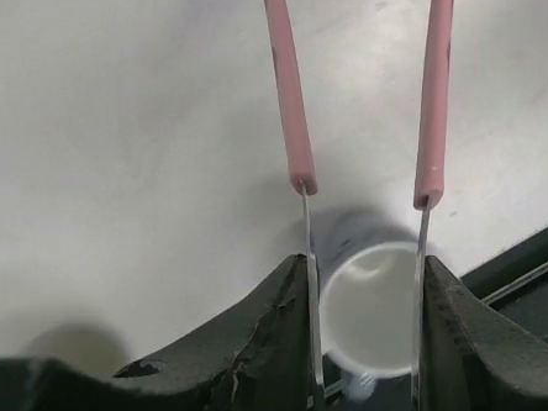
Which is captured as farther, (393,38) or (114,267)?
(114,267)

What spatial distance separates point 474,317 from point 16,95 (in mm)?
286

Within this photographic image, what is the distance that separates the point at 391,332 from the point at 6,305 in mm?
226

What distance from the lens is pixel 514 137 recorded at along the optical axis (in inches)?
12.12

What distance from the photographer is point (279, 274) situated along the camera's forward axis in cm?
12.5

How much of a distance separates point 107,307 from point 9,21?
0.164 m

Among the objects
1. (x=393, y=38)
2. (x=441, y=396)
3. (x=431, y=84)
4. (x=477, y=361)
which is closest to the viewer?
(x=477, y=361)

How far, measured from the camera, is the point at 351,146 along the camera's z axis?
1.023ft

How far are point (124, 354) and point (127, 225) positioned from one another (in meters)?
0.083

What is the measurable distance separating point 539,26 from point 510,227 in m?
0.124

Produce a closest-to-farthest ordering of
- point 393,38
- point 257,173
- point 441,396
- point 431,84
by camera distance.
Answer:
point 441,396, point 431,84, point 393,38, point 257,173

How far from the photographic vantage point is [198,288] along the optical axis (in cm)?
33.6

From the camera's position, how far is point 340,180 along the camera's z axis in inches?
12.49

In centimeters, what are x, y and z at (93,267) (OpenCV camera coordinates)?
(-10.2, 3.6, 33.4)

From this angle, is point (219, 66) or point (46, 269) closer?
point (219, 66)

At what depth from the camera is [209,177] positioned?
318 millimetres

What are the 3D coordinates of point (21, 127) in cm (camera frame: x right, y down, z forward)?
(-13.2, -4.2, 31.4)

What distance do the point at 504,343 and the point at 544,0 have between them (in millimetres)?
279

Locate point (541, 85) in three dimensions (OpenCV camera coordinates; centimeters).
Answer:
(16.0, -7.2, 29.9)

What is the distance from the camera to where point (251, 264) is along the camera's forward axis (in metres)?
0.332

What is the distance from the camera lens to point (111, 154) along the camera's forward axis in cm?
31.6

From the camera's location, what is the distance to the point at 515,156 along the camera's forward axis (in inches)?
12.24

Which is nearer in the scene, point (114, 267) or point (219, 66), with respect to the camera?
point (219, 66)
